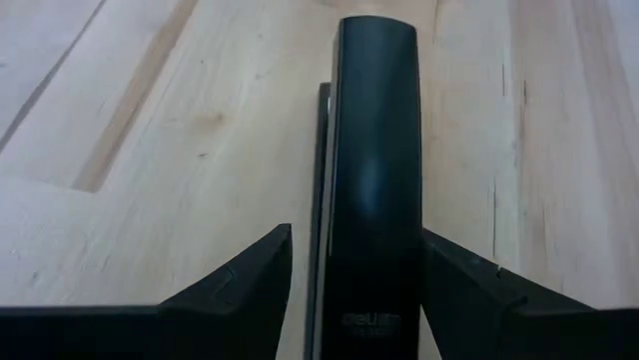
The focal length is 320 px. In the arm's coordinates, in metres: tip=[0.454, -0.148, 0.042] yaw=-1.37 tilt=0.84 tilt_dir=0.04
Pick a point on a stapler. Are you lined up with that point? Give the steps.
Stapler: pixel (374, 180)
Spot straight below the gripper: (352, 239)
Gap right in the picture ≈ 0.002 m
Gap up in the picture ≈ 0.012 m
Picture right, in the arm's axes = (cos(yaw), sin(yaw)) = (cos(-1.37), sin(-1.37)) = (0.199, -0.980)
Picture up, in the arm's axes = (-sin(yaw), cos(yaw)) = (0.980, 0.199)
Move = gap right * picture right + gap up * picture up = 0.002 * (0.199, -0.980) + 0.012 * (0.980, 0.199) = (0.012, 0.000) m
New position = tip + move = (0.454, -0.148) + (0.012, 0.000) = (0.466, -0.148) m
Distance to move = sqrt(0.012^2 + 0.000^2) = 0.012 m
Lined up (within 0.02 m)? 0.012 < 0.02, so yes
